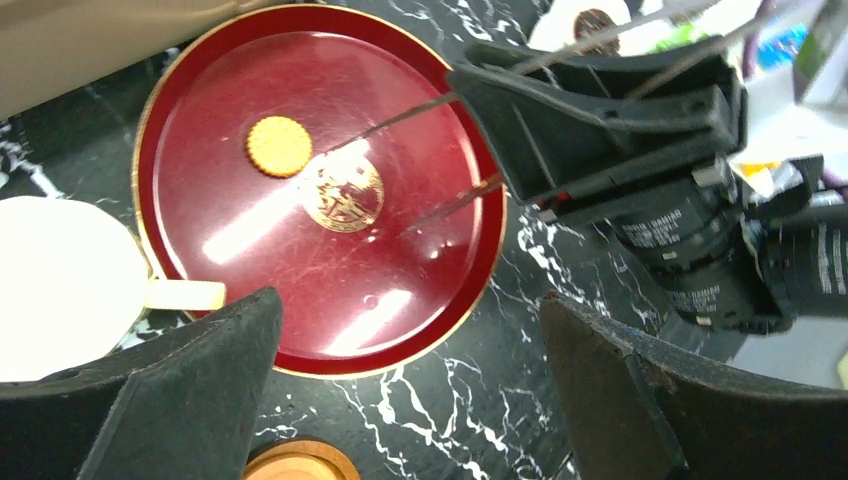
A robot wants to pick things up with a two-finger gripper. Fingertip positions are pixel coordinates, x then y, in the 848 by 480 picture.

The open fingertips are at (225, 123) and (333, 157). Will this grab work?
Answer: Yes

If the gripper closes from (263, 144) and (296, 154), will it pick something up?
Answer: No

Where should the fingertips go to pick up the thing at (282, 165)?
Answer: [[237, 126], [319, 170]]

